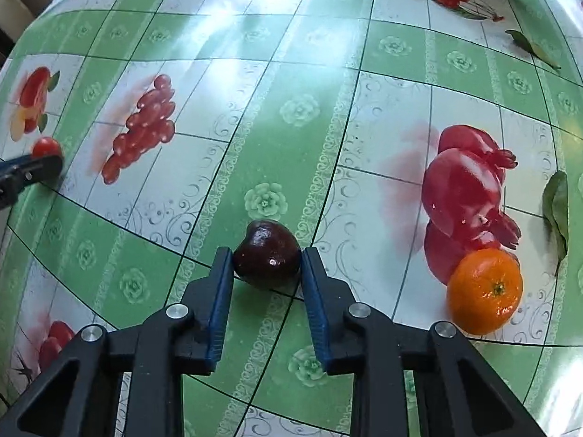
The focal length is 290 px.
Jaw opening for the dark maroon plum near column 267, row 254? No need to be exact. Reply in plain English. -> Width-wise, the dark maroon plum near column 267, row 254 comes in at 3 cm.
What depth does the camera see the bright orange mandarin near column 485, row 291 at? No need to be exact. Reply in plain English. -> The distance from the camera to the bright orange mandarin near column 485, row 291 comes out to 8 cm.
